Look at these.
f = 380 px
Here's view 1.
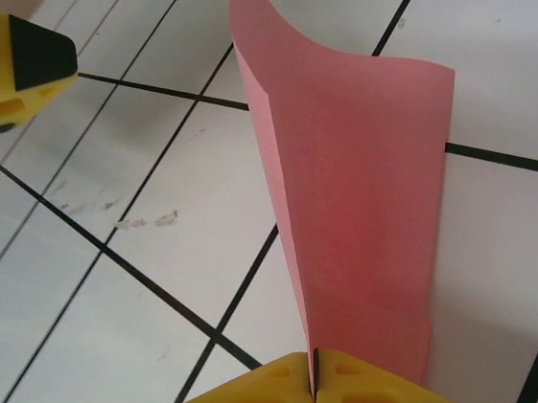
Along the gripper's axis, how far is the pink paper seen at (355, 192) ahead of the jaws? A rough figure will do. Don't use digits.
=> seven centimetres
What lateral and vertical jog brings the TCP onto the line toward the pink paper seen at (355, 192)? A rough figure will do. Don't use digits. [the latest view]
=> right: two centimetres, up: two centimetres
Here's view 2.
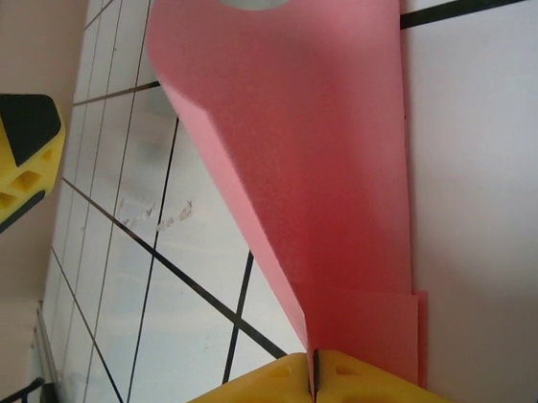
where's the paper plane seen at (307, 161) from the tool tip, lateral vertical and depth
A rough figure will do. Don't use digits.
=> left: zero centimetres, up: five centimetres, forward: three centimetres
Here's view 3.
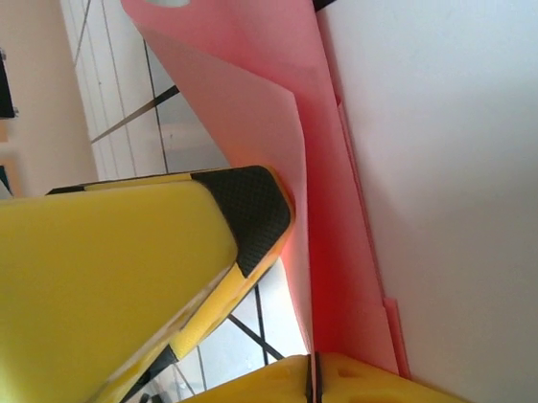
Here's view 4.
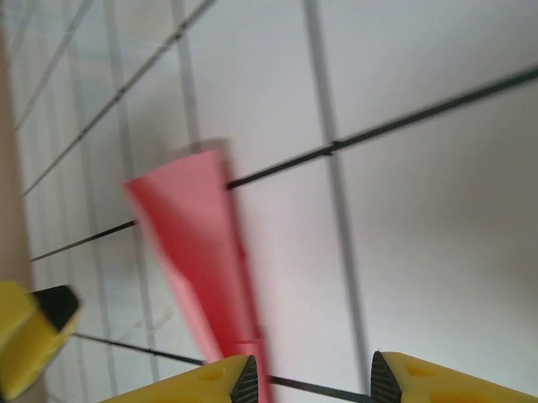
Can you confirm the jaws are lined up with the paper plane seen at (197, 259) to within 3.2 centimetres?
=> no
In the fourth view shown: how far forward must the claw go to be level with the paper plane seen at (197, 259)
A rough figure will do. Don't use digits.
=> eleven centimetres
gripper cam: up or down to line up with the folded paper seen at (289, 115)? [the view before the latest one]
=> up
